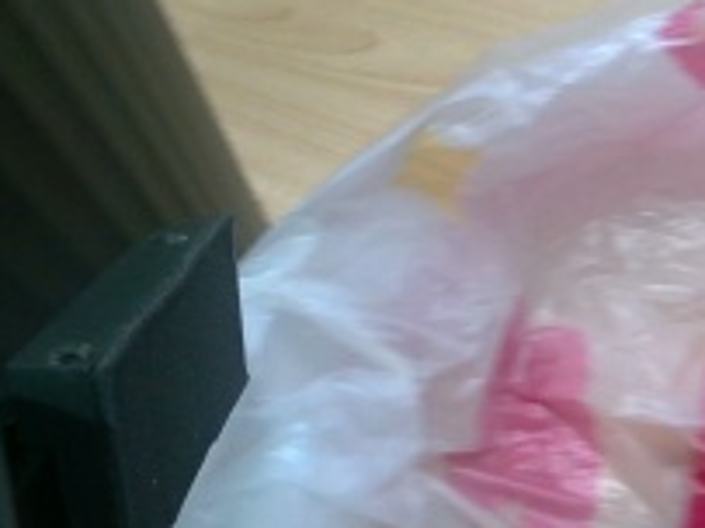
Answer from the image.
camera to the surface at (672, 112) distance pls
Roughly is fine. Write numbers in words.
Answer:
seventeen centimetres
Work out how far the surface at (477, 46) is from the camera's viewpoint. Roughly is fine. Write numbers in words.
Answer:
twenty-five centimetres
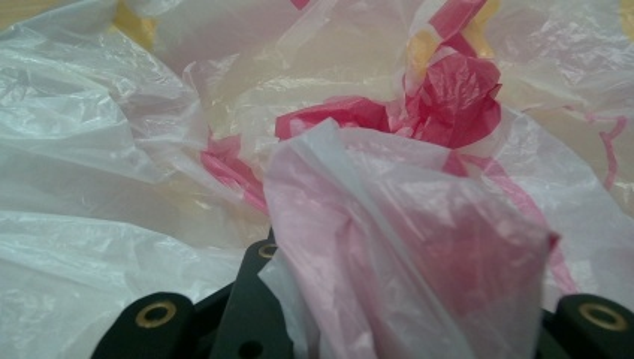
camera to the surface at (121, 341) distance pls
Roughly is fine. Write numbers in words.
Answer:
five centimetres
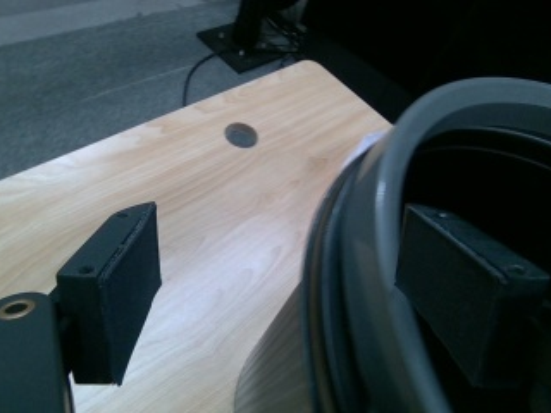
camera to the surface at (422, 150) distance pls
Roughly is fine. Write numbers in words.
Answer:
twenty-two centimetres
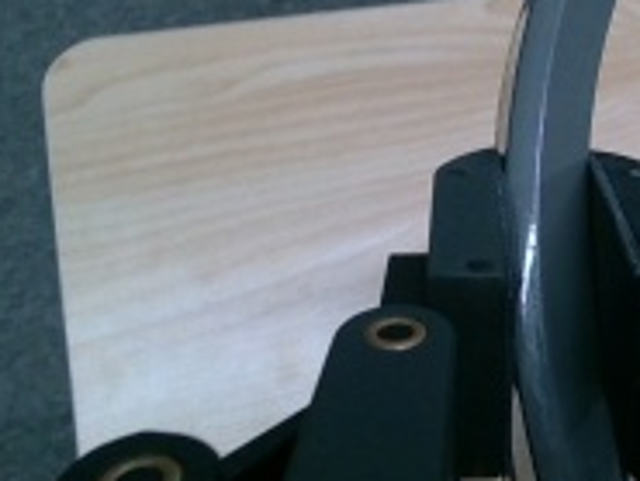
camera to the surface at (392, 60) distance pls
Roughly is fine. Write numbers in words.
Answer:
thirty-six centimetres
